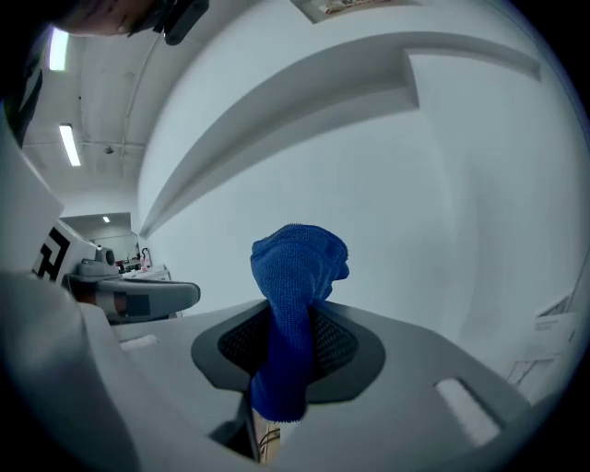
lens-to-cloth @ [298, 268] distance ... 9.7 centimeters
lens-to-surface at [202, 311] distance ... 100.4 centimeters
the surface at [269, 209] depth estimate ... 52.9 centimeters
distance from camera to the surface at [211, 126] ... 42.0 centimeters
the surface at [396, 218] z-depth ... 33.5 centimeters
